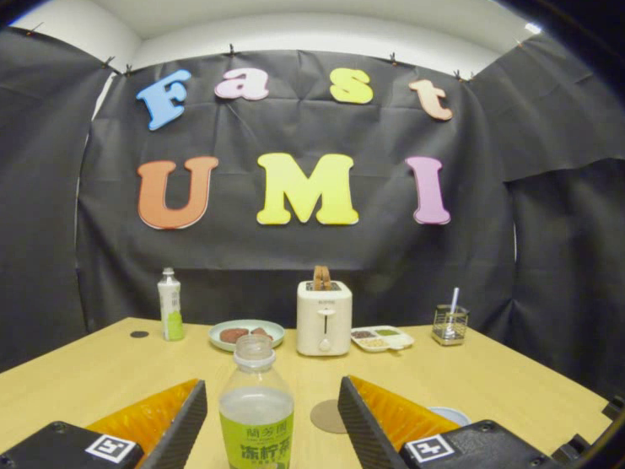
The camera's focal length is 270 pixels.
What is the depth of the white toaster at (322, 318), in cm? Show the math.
Physical size: about 12.4 cm
Endpoints: (297, 318), (351, 318)
Size in the image = 351 - 297 = 54 px
Depth = focal length * physical size / size in the image = 270 * 12.4 / 54 = 62.0 cm
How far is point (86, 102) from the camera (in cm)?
70.7
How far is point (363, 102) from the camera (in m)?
0.908
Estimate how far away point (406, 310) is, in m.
0.917
